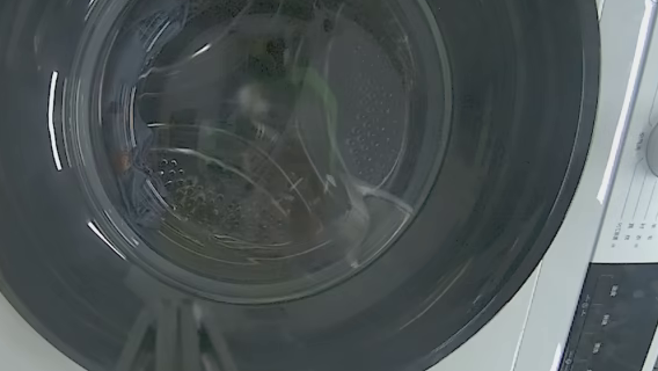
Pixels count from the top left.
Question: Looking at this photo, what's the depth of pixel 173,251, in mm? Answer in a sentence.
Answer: Along the camera's viewing axis, pixel 173,251 is 473 mm out.

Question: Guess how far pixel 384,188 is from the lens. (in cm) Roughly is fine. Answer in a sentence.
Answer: The range from the camera to pixel 384,188 is 47 cm.

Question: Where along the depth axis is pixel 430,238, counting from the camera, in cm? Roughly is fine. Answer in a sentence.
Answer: Seen from the camera, pixel 430,238 lies at a depth of 46 cm.

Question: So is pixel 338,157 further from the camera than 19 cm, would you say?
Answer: Yes

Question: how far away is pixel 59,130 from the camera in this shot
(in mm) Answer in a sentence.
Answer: Looking through the camera, pixel 59,130 is about 420 mm away.

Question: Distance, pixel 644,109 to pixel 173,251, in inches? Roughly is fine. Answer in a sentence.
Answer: Between pixel 644,109 and pixel 173,251, the distance is 15 in.

